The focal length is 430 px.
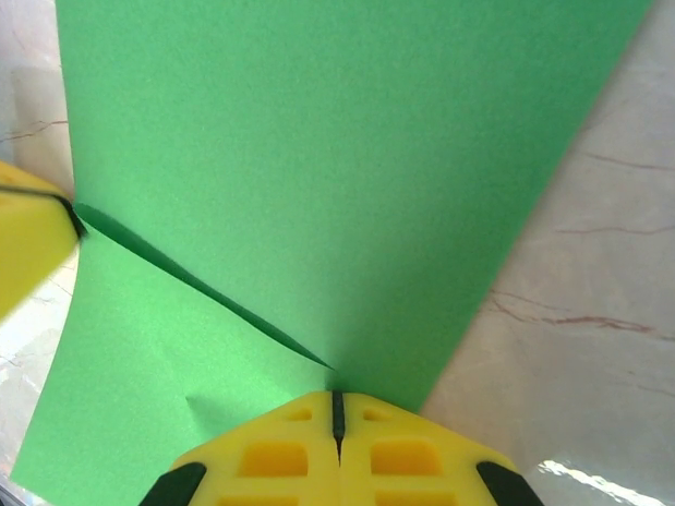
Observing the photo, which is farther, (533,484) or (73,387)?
(73,387)

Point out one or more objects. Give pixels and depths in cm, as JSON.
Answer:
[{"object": "sheet", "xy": [318, 155], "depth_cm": 7.1}]

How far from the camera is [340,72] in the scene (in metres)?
0.064

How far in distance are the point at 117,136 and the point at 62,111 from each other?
0.72 inches

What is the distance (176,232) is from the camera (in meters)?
0.096

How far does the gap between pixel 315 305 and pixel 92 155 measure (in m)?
0.065

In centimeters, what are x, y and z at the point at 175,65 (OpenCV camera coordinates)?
(-3.0, -3.4, 7.8)

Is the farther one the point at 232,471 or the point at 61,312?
the point at 61,312

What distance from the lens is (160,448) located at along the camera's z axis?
135 mm

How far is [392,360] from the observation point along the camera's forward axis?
0.081 metres

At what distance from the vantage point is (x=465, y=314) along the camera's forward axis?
70 mm

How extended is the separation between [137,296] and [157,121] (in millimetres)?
49

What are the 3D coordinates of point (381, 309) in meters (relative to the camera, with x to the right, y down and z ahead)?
(0.008, 0.010, 0.078)

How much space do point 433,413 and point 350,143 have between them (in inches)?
2.07

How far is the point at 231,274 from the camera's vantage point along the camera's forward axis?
9.3 centimetres

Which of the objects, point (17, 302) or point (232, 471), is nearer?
point (232, 471)

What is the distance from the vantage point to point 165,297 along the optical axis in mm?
107

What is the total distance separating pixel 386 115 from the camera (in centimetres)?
6.3
